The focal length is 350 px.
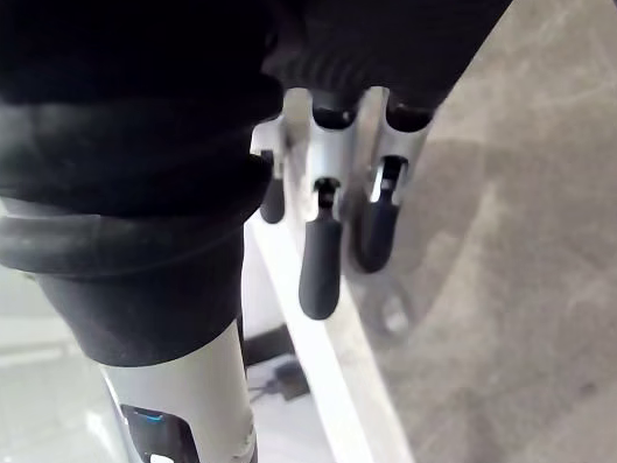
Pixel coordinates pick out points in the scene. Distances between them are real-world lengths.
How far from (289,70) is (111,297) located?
0.060 m

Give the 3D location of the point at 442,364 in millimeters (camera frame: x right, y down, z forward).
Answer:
(60, 60, 160)

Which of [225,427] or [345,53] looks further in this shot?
[225,427]

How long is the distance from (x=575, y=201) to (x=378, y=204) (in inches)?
4.29

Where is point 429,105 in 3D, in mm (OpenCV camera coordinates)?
(32, -34, 94)

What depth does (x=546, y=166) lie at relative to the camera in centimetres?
18.4

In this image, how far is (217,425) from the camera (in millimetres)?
99

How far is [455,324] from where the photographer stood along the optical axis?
0.163 meters

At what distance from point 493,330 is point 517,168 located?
0.272ft

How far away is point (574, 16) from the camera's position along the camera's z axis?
0.671 ft

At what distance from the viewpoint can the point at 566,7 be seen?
0.673ft

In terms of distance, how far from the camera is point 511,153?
0.601 feet

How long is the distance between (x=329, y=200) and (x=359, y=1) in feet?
0.313

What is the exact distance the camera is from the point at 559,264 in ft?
0.572

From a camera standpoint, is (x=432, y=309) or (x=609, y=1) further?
(x=609, y=1)

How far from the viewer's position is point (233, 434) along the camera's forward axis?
0.387 ft

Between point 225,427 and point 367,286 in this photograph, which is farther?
point 367,286

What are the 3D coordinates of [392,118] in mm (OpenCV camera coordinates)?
(27, -37, 115)

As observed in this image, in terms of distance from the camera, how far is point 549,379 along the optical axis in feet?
0.532

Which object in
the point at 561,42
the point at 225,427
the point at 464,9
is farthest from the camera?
the point at 561,42

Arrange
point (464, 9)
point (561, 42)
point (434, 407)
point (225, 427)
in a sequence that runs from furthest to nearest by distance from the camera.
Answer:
point (561, 42), point (434, 407), point (225, 427), point (464, 9)

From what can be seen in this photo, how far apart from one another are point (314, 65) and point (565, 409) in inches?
7.23

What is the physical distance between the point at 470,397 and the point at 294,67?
6.13 inches
